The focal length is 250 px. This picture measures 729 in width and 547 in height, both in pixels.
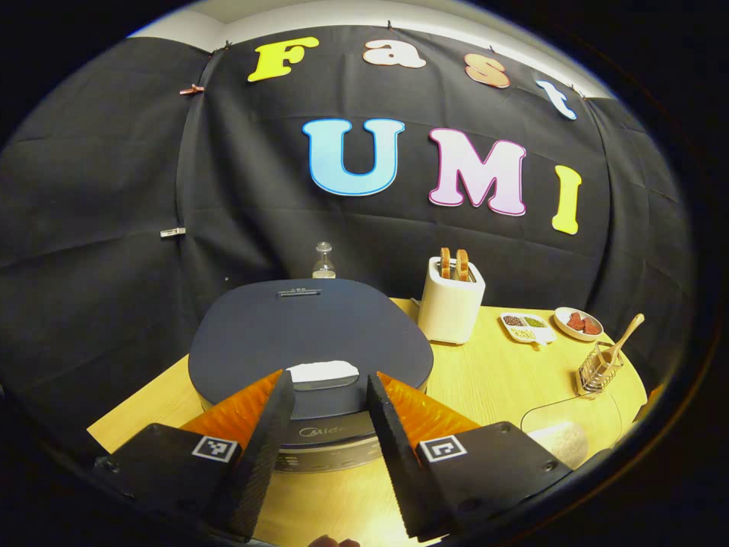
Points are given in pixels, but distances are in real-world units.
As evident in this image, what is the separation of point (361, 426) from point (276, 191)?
2.633 ft

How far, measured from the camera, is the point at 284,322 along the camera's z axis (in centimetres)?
22.4

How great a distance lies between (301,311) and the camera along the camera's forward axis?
250 mm

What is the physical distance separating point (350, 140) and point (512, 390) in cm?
87.0

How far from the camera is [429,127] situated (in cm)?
65.0

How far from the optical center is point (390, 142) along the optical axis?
680 mm

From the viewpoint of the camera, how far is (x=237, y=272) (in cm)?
83.3

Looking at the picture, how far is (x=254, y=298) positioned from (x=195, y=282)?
72.5cm

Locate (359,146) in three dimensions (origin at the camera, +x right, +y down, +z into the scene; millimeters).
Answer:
(-4, -462, 691)

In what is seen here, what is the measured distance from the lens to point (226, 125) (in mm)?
669

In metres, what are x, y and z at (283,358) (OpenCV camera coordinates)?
(-0.062, 0.076, 0.173)

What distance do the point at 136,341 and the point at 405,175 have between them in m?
1.080

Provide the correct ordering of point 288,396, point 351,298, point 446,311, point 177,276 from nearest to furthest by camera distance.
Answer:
point 288,396, point 351,298, point 446,311, point 177,276

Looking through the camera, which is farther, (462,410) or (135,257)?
(135,257)

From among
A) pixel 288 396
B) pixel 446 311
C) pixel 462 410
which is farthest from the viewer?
pixel 446 311

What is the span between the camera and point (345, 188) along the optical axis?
2.413 ft

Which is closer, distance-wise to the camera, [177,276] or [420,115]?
[420,115]

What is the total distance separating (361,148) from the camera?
2.276 feet

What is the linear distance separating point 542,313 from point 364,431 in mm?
803

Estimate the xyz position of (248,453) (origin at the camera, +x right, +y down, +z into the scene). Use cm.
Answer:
(-4.1, 7.8, 6.0)

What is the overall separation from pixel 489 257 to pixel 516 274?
0.465 ft

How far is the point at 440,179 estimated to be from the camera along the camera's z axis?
70.1 cm

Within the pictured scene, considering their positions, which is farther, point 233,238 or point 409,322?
point 233,238
